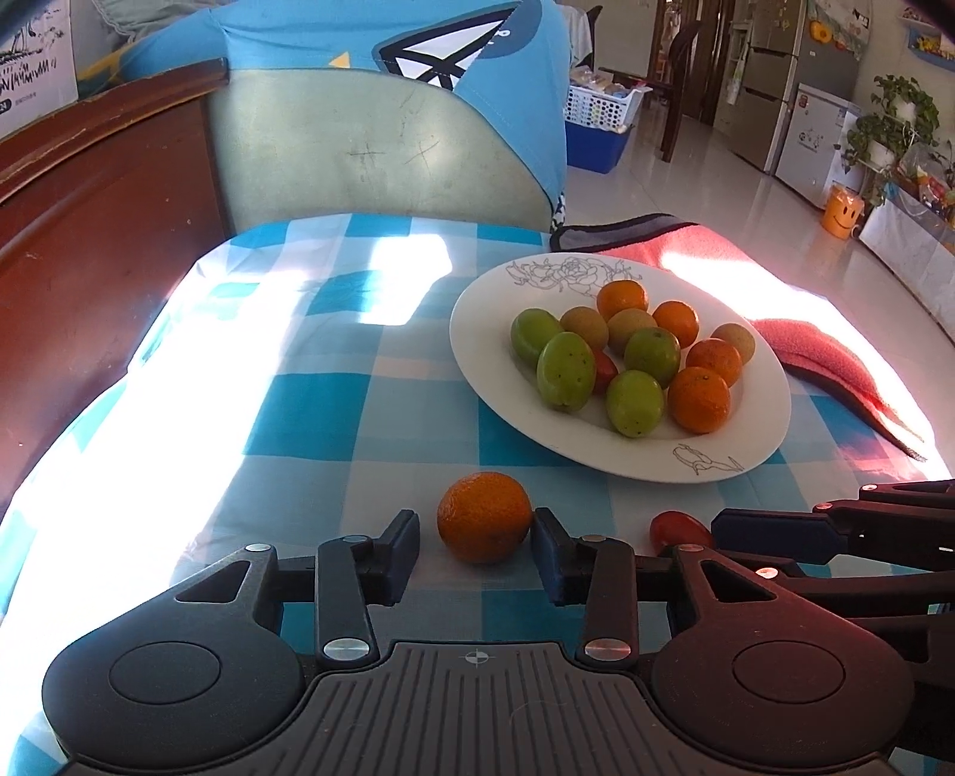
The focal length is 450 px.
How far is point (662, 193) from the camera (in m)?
1.471
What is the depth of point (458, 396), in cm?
22.2
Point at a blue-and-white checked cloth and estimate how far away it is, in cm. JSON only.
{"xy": [311, 418], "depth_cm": 20.6}
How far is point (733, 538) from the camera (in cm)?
14.9
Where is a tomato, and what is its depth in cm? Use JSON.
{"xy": [677, 527], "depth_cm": 15.6}
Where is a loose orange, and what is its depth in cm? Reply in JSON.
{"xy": [483, 516], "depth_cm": 13.8}
